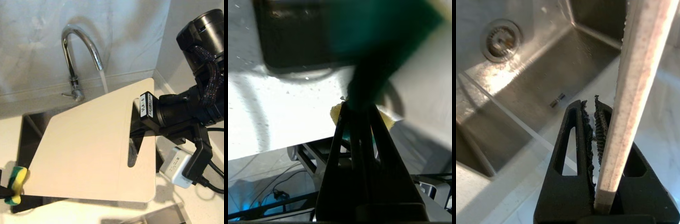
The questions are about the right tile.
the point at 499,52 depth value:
24in
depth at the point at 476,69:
23in
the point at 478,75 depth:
24in
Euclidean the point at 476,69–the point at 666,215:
24in
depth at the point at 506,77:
26in
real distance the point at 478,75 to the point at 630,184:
23in
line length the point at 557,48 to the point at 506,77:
7in
